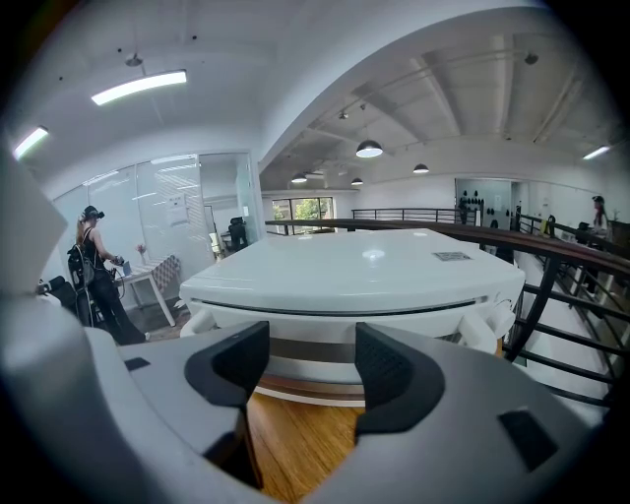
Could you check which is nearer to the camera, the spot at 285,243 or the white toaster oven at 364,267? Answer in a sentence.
In the depth comparison of the spot at 285,243 and the white toaster oven at 364,267, the closer one is the white toaster oven at 364,267.
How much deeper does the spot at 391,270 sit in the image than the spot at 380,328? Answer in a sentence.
The range offset of the spot at 391,270 beyond the spot at 380,328 is 73 mm.
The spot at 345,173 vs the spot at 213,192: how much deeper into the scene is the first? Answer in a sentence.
The difference in camera distance, the spot at 345,173 minus the spot at 213,192, is 2905 mm.
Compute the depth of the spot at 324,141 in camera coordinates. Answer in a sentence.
In camera coordinates, the spot at 324,141 has a depth of 3857 mm.
